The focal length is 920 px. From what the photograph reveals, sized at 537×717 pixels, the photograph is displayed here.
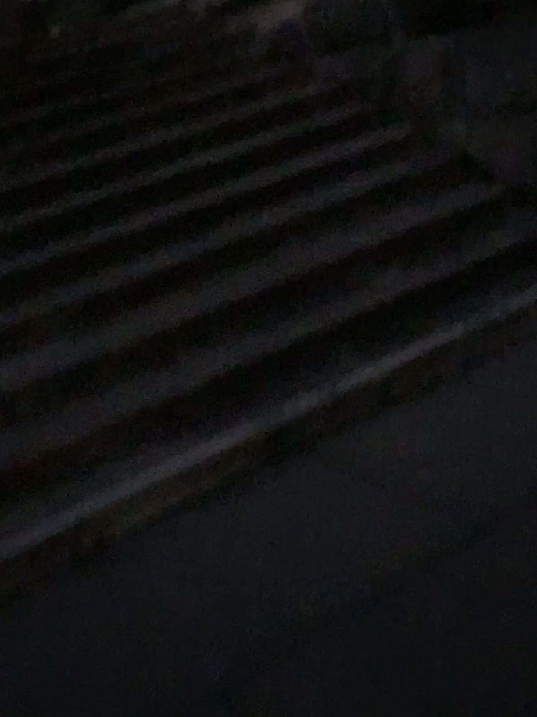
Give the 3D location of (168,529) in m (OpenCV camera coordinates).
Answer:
(-0.31, 0.52, 2.89)

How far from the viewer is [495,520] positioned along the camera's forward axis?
255 centimetres

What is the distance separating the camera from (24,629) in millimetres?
2562

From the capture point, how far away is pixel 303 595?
243 cm

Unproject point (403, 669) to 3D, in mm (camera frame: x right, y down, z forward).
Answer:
(288, 665, 2087)

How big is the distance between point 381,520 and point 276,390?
3.16 ft

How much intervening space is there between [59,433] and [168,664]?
1.16 metres

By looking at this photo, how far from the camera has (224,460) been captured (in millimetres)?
3190

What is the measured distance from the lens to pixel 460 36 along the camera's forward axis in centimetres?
461

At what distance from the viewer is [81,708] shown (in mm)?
2200

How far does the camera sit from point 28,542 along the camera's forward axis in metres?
2.85

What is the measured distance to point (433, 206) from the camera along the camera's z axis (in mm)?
4381

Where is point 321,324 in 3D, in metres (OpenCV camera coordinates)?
(0.21, -0.14, 3.70)

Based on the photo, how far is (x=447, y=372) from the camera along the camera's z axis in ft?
11.7
